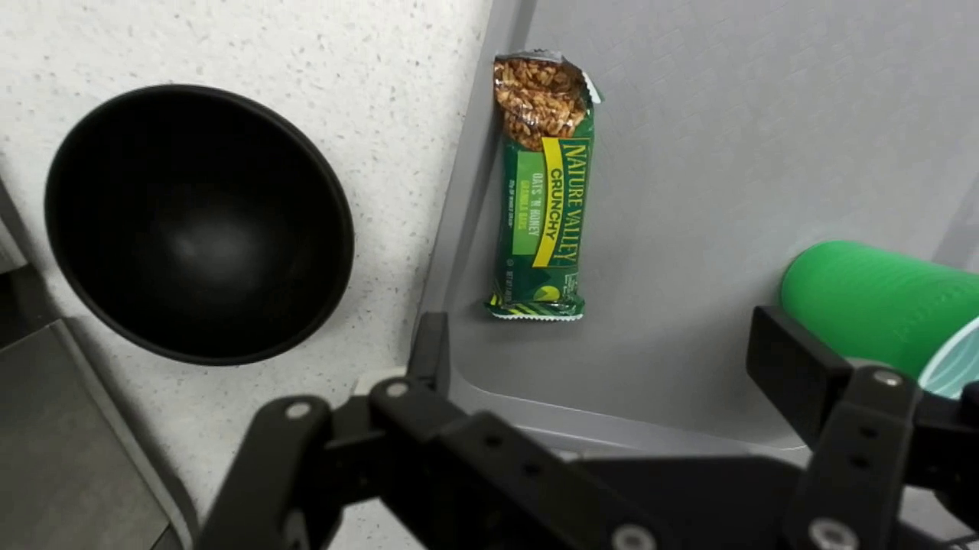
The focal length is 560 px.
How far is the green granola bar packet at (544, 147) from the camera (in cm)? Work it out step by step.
Physical span ≈ 13.6 cm
Edge pixels: (538, 319), (548, 51)
Apparent span = √((548 − 538)² + (319 − 51)²) = 268 px
Depth = focal length × physical span / apparent span = 560 × 13.6 / 268 = 28.4 cm
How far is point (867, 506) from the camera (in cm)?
7.3
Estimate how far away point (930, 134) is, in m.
0.302
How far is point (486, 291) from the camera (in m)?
0.315
